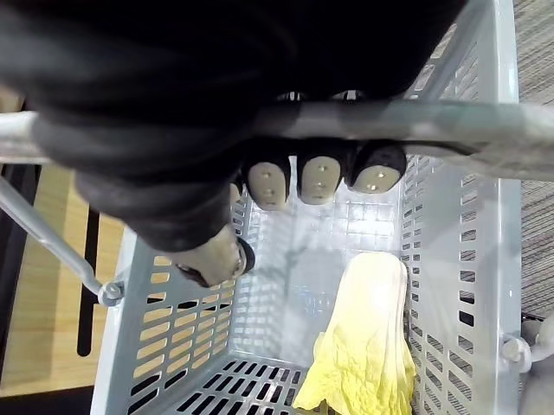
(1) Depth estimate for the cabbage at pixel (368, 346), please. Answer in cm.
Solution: Approximately 25.0cm.
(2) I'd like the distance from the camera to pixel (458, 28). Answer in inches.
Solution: Approximately 6.4in.
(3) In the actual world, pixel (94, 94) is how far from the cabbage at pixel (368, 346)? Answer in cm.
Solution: Approximately 28.0cm.
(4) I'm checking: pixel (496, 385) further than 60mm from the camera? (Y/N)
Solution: Y.
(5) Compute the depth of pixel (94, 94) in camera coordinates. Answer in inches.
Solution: Approximately 1.7in.
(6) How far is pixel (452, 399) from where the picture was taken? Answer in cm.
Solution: Approximately 17.3cm.
